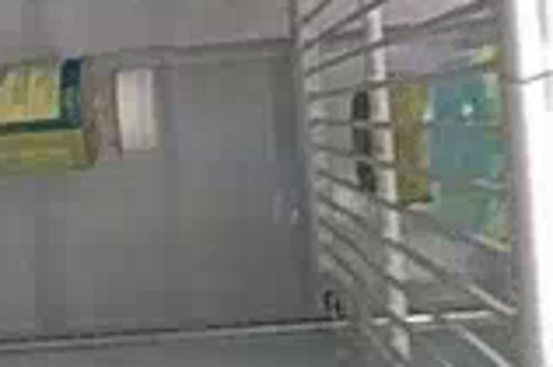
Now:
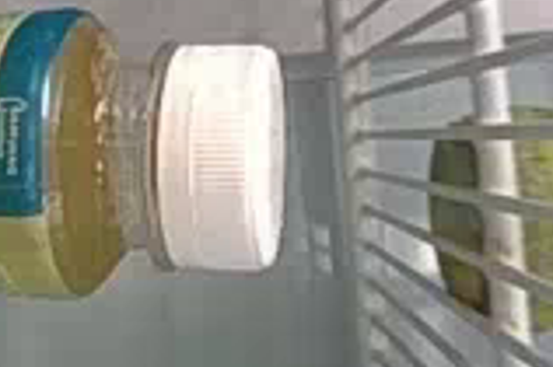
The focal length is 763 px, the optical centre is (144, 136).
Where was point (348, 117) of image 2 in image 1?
[305, 82]
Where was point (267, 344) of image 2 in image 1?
[250, 245]
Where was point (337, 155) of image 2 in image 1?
[300, 109]
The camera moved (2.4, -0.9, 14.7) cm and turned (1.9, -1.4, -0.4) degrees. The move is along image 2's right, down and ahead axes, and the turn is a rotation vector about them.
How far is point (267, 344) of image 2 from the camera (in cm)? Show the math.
Same point in image 1: (250, 245)
Lens distortion: small
Without the rotation = (250, 245) rotated by (-1.9, 1.4, 0.4) degrees = (269, 272)
Shift in y = 272 - 344 = -72 px
Pixels from centre = 272 - 136 = 136 px
Depth = (focal length · move down - pixels from centre · move ahead) / shift = (763 · (-0.9) - 136 · 14.7) / (-72) = (-686.7 - 1999.2) / (-72) = -2685.9 / (-72) = 37.3 cm
